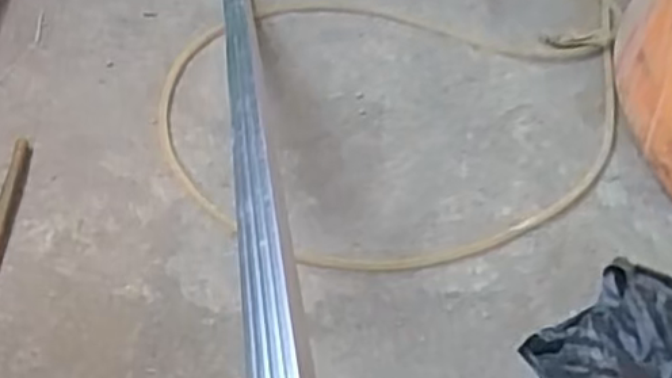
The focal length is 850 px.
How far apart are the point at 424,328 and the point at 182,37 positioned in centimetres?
47.6

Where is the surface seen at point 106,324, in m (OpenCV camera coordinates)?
(-0.217, 0.129, 0.779)

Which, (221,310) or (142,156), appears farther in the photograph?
(142,156)

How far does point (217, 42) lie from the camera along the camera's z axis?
1.02 metres

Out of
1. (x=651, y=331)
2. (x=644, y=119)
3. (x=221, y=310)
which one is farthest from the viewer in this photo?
(x=644, y=119)

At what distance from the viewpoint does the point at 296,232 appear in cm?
87.3

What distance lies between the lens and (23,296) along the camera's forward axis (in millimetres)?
777

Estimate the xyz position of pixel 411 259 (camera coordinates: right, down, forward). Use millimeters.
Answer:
(71, 70, 885)

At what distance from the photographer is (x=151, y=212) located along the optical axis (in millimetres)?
872

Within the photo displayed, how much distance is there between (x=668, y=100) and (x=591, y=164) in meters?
0.10

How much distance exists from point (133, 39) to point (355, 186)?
14.08 inches

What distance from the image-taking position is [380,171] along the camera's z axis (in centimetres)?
96.1

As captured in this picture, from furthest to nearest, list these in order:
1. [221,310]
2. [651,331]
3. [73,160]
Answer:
1. [73,160]
2. [221,310]
3. [651,331]

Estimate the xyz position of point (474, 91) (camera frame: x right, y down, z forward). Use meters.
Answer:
(0.162, -0.119, 1.071)

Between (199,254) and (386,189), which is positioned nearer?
(199,254)

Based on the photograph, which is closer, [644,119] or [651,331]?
[651,331]

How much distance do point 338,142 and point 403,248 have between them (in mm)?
154

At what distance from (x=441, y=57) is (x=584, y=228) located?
0.28 meters

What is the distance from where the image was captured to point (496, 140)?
101.8cm

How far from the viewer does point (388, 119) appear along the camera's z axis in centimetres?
101.0

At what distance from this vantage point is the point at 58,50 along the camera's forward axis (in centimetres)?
101.8

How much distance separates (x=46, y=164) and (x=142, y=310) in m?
0.22

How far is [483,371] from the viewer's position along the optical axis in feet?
2.67
